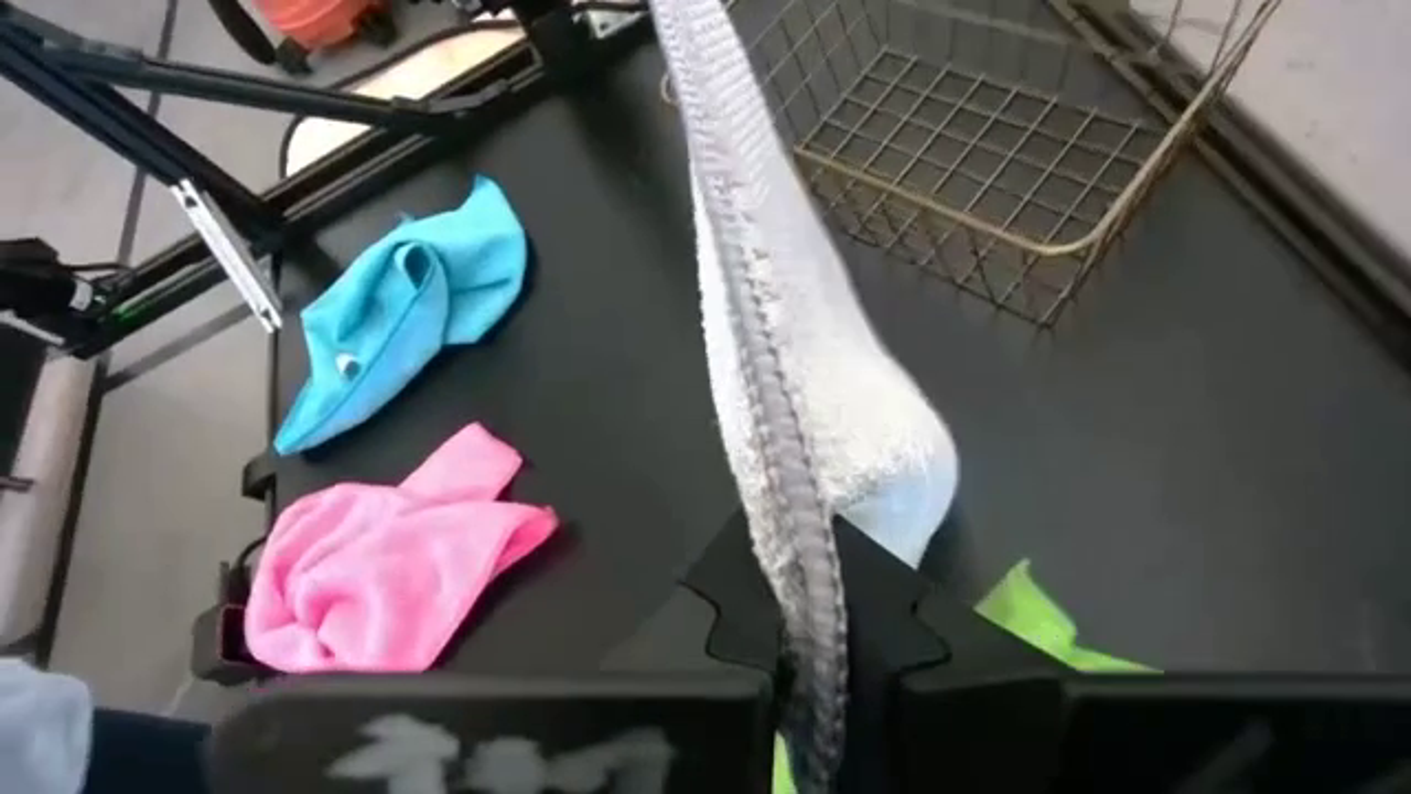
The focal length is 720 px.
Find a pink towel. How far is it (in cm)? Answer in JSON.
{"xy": [384, 554], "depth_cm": 48.1}
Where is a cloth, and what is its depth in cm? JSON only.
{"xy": [424, 294], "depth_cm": 55.8}
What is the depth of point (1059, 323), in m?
0.427
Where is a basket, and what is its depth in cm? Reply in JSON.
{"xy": [982, 144], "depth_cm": 49.6}
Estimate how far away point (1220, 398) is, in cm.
38.0
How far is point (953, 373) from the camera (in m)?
0.437
